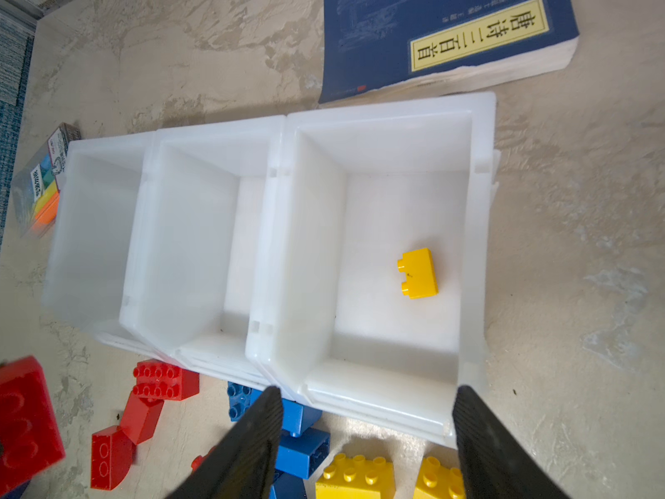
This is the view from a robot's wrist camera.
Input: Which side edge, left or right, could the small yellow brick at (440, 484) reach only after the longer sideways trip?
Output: left
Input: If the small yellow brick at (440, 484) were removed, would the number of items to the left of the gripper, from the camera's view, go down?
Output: no
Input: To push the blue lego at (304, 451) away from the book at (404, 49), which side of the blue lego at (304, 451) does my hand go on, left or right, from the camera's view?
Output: right
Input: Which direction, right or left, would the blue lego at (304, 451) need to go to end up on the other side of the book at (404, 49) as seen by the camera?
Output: right
